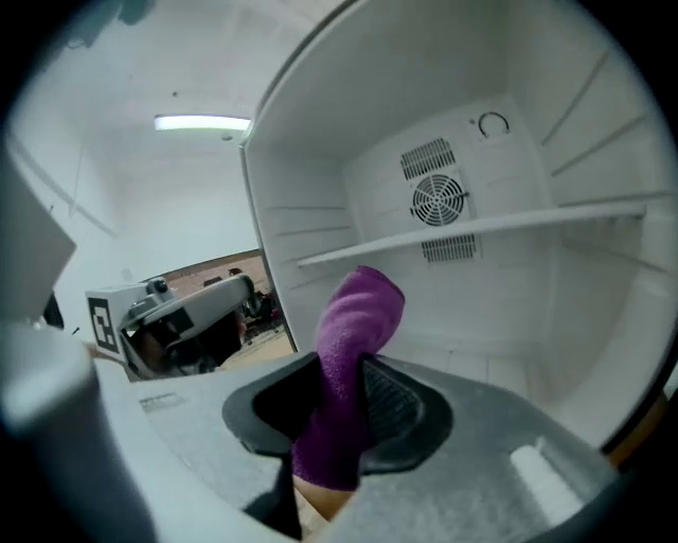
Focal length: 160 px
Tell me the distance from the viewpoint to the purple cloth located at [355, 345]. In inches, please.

roughly 3.9 inches

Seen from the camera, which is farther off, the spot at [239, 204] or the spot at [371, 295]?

the spot at [239, 204]

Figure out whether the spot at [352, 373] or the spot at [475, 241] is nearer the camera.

the spot at [352, 373]

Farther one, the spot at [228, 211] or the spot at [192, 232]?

the spot at [228, 211]

